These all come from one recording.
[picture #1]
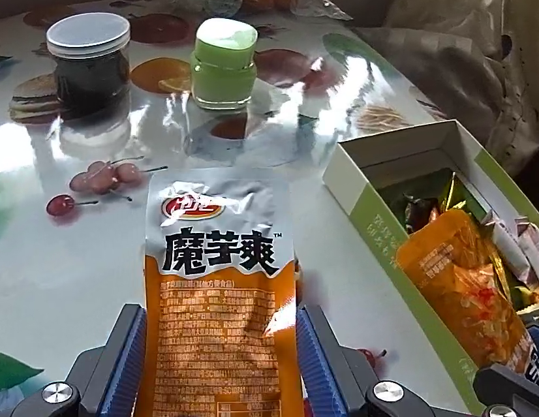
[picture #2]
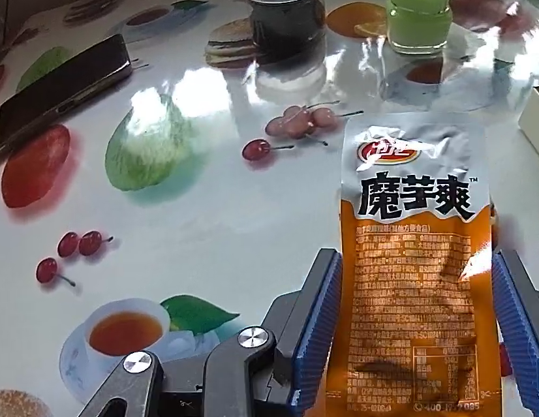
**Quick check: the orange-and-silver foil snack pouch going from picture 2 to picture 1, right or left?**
left

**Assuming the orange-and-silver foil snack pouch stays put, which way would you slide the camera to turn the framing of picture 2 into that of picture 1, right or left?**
right

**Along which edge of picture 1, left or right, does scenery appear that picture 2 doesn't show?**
right

